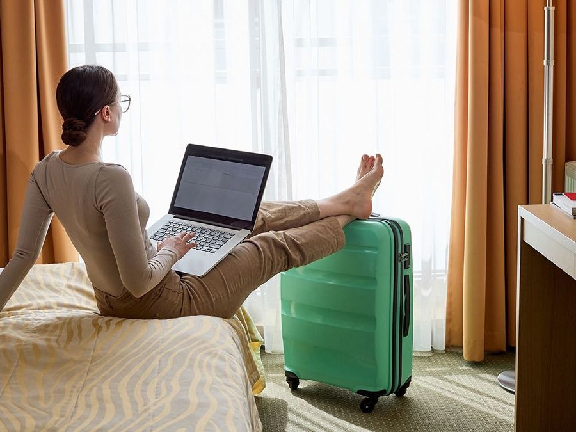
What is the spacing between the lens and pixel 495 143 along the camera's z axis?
2.91 m

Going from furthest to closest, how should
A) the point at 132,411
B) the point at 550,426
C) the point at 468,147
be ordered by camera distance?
the point at 468,147
the point at 550,426
the point at 132,411

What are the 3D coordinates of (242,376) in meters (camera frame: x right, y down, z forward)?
(-0.10, 0.35, 1.58)

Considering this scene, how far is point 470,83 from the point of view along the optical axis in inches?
112

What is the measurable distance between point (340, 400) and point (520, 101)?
1.37 m

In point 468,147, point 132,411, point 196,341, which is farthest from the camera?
point 468,147

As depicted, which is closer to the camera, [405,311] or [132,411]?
[132,411]

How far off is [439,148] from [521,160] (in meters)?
0.32

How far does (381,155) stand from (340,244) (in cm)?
68

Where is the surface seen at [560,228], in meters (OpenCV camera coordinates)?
(0.67, 0.03, 1.82)

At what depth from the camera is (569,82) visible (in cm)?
294

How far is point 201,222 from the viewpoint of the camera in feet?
7.83

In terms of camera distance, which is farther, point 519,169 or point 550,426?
point 519,169

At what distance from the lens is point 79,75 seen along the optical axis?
6.13ft

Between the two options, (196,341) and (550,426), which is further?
(550,426)

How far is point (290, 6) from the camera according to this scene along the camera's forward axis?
2929 millimetres

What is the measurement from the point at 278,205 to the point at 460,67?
3.16 ft

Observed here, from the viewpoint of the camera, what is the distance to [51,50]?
2.86m

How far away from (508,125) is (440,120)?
0.88 ft

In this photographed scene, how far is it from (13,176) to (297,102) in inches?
46.9

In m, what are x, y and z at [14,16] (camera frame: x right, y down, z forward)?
(-1.08, -0.79, 2.80)

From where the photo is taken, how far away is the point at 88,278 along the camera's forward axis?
7.45 feet

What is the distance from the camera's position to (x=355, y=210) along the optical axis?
2.50m
